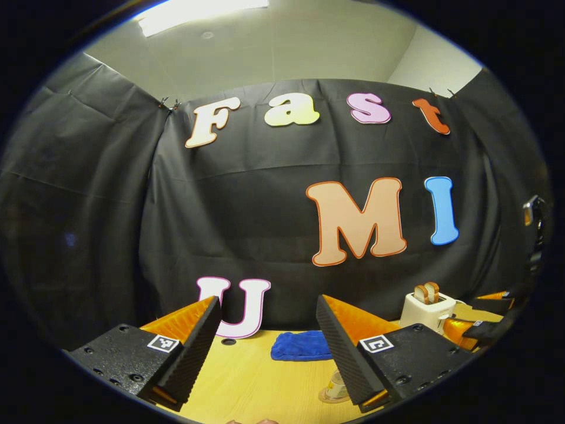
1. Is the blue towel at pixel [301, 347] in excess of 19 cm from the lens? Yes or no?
Yes
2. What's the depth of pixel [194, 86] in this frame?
It's about 91.9 cm away.
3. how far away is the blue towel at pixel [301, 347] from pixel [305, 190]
Close to 57.5 cm.
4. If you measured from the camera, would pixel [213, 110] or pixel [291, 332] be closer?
Pixel [291, 332] is nearer.
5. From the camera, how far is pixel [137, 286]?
It's about 51.2 cm away.
